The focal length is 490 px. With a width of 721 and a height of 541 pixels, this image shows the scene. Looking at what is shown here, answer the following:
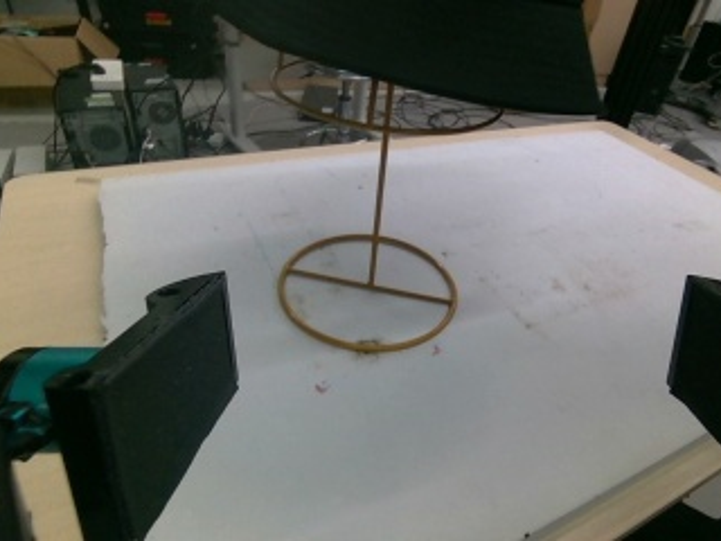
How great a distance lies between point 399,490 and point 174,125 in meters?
1.698

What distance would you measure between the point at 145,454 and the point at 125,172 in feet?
2.003

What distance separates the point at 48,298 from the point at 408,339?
0.294m

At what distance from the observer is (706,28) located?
318.9 centimetres

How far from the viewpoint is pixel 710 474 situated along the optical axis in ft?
1.022

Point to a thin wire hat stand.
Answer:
(370, 264)

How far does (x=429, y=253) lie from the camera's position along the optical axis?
0.485 meters

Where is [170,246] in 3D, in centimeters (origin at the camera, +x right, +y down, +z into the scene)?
(-17.4, -2.2, 46.4)

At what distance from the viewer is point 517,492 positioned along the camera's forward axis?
29.1cm

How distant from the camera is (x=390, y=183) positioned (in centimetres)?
60.4

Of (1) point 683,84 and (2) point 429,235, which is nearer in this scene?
(2) point 429,235

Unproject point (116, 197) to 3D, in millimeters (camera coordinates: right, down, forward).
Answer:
(-252, -76, 528)

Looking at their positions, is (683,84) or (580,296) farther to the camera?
(683,84)

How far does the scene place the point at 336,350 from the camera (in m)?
0.374

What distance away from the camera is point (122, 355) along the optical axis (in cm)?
6.5

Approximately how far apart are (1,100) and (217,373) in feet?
9.204

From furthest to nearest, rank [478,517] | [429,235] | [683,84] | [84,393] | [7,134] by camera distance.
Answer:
1. [683,84]
2. [7,134]
3. [429,235]
4. [478,517]
5. [84,393]

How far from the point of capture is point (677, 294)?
1.526ft
